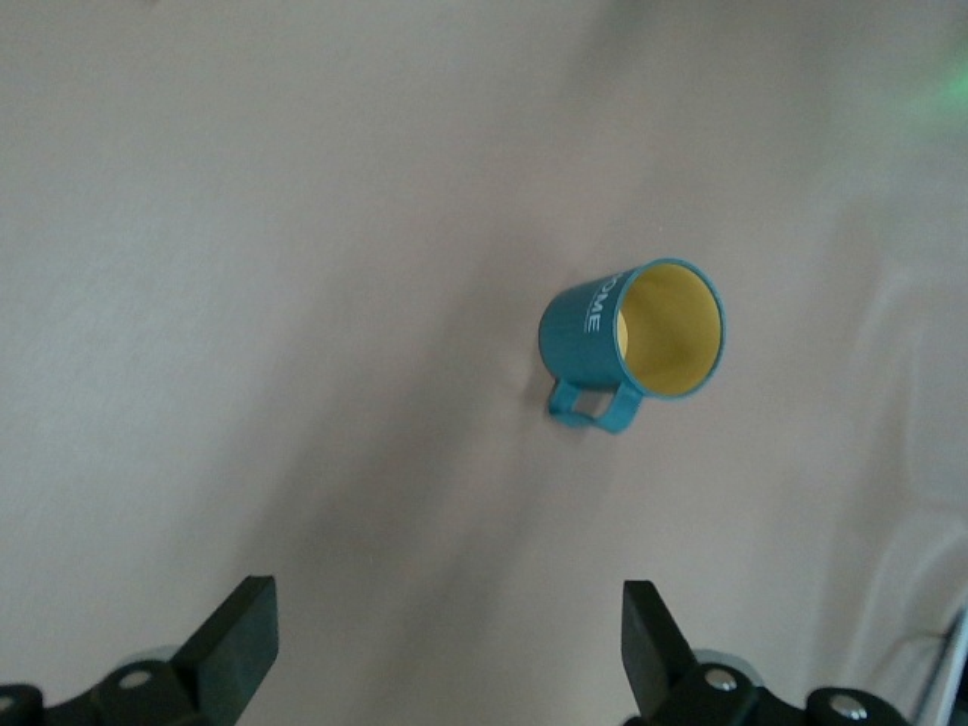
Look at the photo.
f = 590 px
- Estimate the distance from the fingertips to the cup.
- Approximately 28.0 cm.
